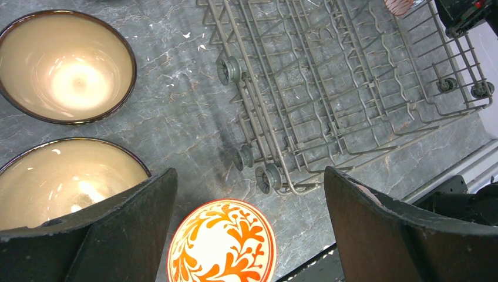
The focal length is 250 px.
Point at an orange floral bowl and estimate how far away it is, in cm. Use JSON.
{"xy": [224, 244], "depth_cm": 30.0}
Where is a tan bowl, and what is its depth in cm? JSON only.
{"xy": [68, 63], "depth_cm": 27.0}
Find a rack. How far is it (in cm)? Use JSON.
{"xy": [345, 73], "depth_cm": 44.2}
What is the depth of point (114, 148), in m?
0.230
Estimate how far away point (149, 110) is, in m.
0.309
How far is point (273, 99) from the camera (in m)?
0.377
